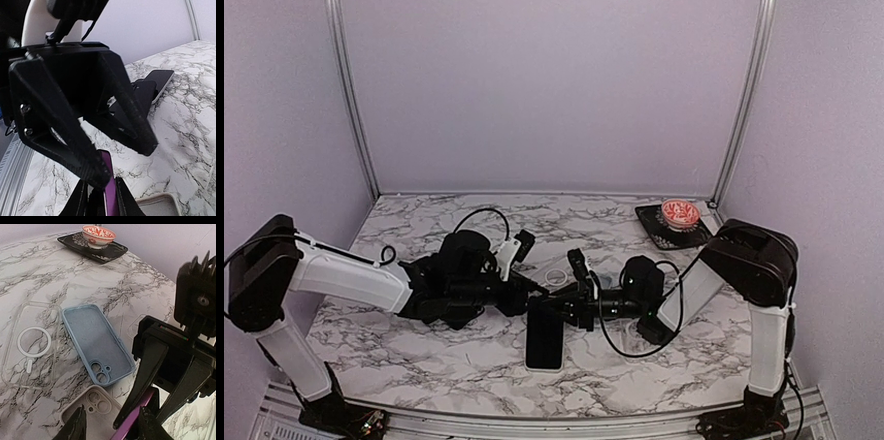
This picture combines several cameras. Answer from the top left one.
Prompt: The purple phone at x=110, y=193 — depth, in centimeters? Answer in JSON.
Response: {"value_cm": 7.9}

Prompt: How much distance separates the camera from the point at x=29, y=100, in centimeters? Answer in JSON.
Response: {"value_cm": 7.6}

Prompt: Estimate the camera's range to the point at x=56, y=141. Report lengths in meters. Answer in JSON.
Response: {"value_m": 0.101}

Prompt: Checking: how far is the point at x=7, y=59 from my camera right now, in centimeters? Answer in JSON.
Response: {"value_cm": 8.5}

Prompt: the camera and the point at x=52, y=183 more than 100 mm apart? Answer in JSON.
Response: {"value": true}

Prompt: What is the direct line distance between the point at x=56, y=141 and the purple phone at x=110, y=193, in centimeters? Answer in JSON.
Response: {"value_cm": 5.0}

